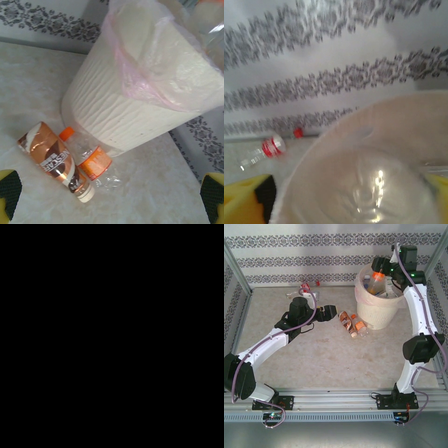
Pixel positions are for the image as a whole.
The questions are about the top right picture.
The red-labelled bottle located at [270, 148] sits 0.576 m from the camera.
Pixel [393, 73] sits 0.349 m from the camera.
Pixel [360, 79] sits 0.376 m from the camera.
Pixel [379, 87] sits 0.386 m from the camera.
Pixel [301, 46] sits 0.332 m from the camera.
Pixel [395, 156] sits 0.269 m from the camera.
